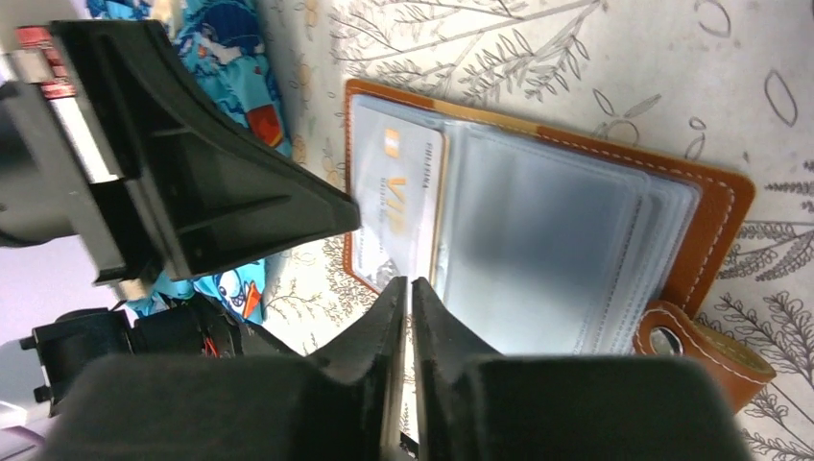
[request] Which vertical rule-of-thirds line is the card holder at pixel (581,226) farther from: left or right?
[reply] left
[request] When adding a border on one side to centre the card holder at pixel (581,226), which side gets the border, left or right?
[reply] right
